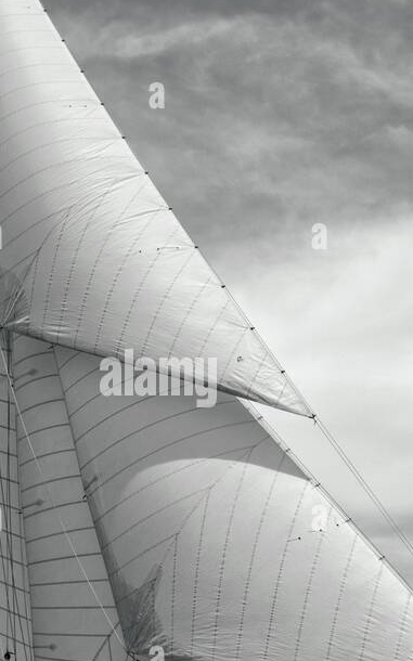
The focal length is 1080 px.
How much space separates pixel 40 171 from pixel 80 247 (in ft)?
11.7

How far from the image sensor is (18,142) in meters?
33.8

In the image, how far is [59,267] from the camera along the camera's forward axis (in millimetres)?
31011

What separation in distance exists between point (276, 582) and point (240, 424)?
168 inches

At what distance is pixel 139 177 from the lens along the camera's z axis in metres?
32.4

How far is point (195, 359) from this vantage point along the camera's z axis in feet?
91.2

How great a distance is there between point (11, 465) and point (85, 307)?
7.98 metres

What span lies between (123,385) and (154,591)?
18.7 feet

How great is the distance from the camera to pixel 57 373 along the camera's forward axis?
32.8m

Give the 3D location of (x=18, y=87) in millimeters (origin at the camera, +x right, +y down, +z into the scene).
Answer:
(-5890, -7579, 34357)

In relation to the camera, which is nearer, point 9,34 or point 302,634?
point 302,634

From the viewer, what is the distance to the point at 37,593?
32.0 metres

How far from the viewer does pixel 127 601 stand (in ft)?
91.2

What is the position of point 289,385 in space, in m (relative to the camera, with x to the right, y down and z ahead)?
(2.09, 1.39, 27.16)

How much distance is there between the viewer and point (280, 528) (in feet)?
85.3

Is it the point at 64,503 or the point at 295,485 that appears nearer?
the point at 295,485

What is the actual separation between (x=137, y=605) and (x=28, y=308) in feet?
30.8

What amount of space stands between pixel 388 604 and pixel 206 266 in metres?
10.3

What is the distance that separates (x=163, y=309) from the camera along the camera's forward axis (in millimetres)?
28522

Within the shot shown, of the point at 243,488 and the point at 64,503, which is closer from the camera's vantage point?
the point at 243,488

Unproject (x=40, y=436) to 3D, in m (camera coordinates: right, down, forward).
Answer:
(-5.14, 3.27, 33.08)
